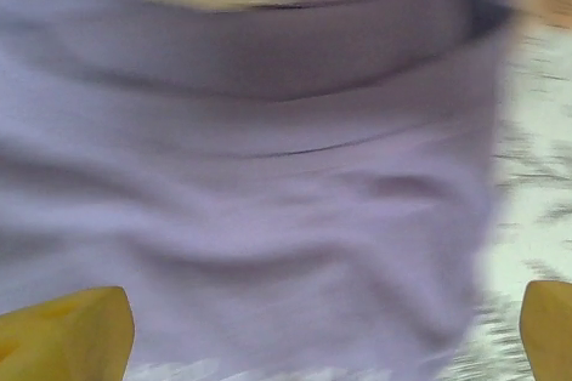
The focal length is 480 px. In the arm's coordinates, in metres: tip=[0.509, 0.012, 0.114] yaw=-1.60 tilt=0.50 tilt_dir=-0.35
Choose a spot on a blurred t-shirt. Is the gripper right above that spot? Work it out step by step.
Blurred t-shirt: at (244, 151)
Where the gripper would land: (281, 226)
Gap right in the image ≈ -0.014 m
Gap up in the image ≈ 0.031 m
Image right, in the arm's axes = (cos(yaw), sin(yaw)) = (cos(-1.60), sin(-1.60)) = (-0.029, -1.000)
Image up, in the arm's axes = (-sin(yaw), cos(yaw)) = (1.000, -0.029)
Move = gap right * image right + gap up * image up = -0.014 * (-0.029, -1.000) + 0.031 * (1.000, -0.029) = (0.031, 0.013) m
New position = tip + move = (0.509, 0.012) + (0.031, 0.013) = (0.540, 0.025) m
Length of the move = sqrt(0.031^2 + 0.013^2) = 0.034 m
Lined up (within 0.02 m)? 0.034 >= 0.02, so no
